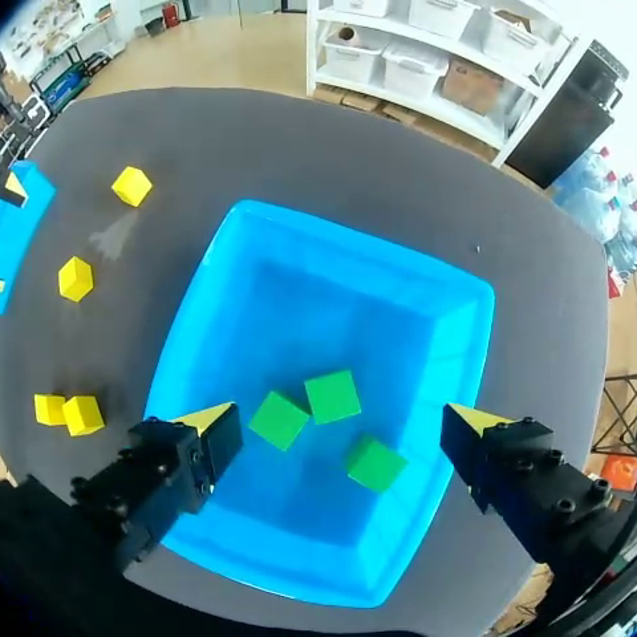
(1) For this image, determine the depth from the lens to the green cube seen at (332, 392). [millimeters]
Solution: 164 mm
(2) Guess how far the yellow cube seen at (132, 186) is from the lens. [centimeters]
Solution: 19.9 cm
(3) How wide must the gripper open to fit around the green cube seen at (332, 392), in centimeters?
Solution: 3.0 cm
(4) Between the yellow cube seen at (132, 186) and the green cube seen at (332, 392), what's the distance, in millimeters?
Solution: 277 mm
